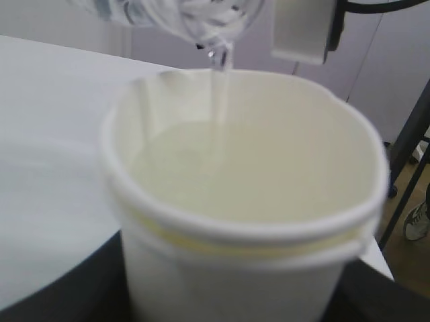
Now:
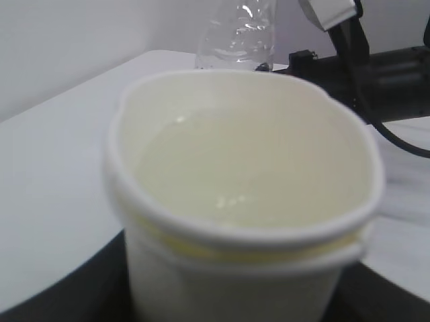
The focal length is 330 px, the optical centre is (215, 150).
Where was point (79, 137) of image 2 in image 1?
out of view
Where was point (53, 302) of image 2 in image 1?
on the gripper
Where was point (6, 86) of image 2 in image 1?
out of view
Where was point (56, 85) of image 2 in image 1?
out of view
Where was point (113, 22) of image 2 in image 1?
out of view
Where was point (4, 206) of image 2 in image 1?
out of view
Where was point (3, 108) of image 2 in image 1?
out of view
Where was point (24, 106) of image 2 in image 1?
out of view
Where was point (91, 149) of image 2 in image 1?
out of view
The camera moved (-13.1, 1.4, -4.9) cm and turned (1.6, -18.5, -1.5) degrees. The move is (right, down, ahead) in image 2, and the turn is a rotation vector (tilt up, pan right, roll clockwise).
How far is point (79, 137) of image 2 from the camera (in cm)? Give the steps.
Same point in image 1: out of view, so can't triangulate
Depth ~ 34.6 cm
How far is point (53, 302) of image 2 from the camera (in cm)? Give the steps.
Same point in image 1: it moves with the camera, so can't triangulate
Depth ~ 6.1 cm
